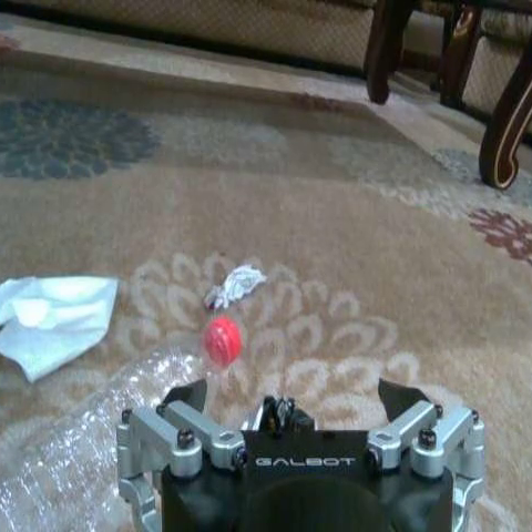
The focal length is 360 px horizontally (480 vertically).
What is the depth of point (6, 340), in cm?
28.8
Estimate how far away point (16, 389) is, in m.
0.285
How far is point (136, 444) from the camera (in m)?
0.141
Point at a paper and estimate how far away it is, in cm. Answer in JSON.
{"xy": [53, 318], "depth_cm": 28.8}
